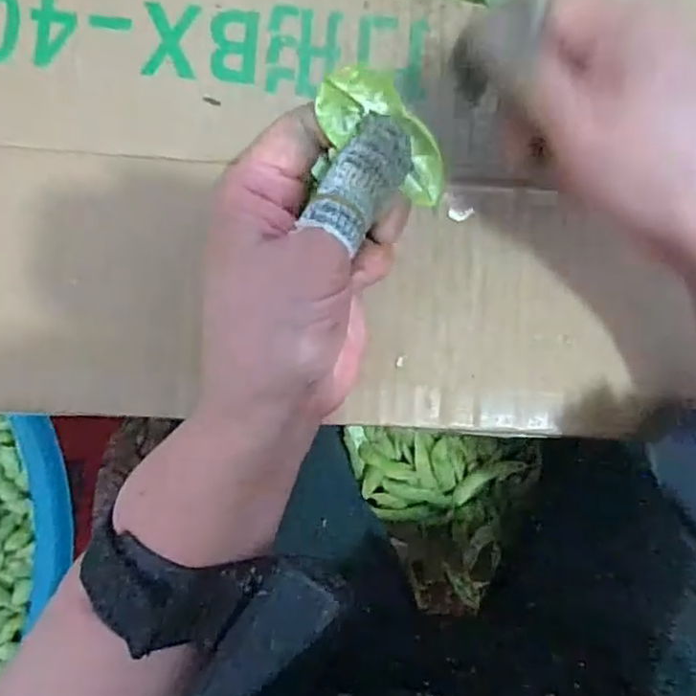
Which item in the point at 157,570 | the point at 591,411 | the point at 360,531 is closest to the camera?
the point at 157,570

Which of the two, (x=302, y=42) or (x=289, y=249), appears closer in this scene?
(x=289, y=249)

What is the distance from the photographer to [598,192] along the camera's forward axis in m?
0.218

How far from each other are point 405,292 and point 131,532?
0.493 ft

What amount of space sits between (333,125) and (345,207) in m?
0.035

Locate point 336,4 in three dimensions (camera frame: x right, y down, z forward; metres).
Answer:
(-0.005, -0.165, 0.312)

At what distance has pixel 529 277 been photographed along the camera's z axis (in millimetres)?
297

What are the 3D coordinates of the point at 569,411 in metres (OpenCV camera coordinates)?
(0.097, 0.028, 0.282)

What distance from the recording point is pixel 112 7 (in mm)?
308

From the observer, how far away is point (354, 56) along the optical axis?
1.024 feet

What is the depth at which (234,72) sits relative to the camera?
1.010 feet

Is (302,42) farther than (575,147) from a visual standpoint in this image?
Yes

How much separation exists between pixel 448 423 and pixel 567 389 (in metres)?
0.055

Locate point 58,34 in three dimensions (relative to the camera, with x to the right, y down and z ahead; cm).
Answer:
(-13.2, -14.3, 30.5)

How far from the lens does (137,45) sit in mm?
307

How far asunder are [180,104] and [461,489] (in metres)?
0.375

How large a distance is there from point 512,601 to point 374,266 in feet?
1.190

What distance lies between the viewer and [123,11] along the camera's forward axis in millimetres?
308

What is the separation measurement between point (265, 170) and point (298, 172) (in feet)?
0.040

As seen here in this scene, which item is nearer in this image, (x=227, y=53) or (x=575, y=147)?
(x=575, y=147)

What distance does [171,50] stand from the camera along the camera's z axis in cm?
30.8

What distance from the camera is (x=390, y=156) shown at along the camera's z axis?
9.41 inches

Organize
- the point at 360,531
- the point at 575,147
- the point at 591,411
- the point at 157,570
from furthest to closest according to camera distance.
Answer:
the point at 360,531 → the point at 591,411 → the point at 157,570 → the point at 575,147
